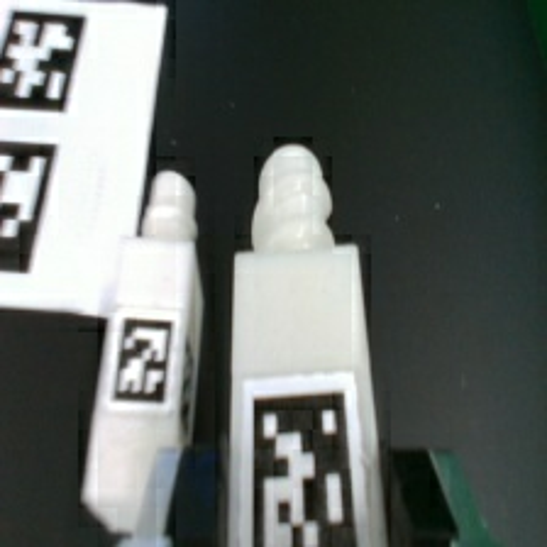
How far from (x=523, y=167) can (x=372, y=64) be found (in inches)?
3.73

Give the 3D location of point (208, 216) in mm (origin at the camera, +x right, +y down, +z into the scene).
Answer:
(-37, -16, 206)

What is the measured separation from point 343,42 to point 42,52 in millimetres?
187

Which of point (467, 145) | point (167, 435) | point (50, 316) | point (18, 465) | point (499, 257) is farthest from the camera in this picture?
point (467, 145)

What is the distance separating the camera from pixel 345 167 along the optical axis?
220mm

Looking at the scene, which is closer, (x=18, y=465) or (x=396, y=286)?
(x=18, y=465)

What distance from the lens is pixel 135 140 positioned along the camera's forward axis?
0.218 meters

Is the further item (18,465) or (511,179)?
(511,179)

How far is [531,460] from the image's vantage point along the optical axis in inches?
6.83

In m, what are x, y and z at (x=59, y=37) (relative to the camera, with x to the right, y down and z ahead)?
(-0.135, -0.081, 0.239)

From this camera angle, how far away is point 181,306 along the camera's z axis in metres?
0.155

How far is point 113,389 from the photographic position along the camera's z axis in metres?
0.144

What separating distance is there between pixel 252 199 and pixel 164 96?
0.067 meters

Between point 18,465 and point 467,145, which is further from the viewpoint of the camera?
point 467,145

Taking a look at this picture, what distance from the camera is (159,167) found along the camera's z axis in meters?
0.214

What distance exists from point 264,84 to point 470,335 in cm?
14.0

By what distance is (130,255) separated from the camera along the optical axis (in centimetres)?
16.2

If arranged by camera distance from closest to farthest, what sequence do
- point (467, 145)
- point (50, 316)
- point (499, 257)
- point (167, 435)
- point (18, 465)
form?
point (167, 435) → point (18, 465) → point (50, 316) → point (499, 257) → point (467, 145)

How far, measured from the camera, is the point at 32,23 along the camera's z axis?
24.2 cm

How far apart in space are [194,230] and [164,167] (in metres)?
0.044

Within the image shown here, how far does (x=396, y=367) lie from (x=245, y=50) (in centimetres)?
14.4

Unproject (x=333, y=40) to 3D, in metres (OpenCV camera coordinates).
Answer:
(0.037, -0.084, 0.253)

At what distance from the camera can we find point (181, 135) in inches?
8.72
